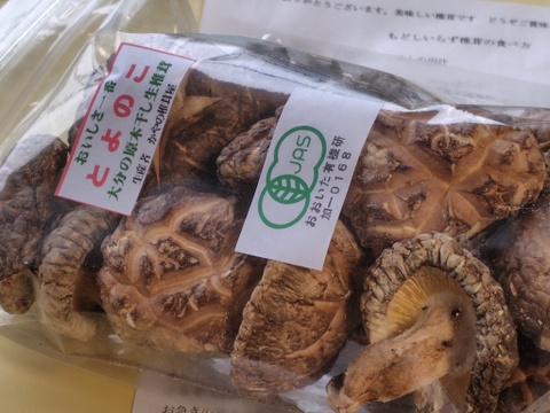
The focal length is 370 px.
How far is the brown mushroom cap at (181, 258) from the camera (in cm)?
10.5
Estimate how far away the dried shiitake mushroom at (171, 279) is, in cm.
10.5
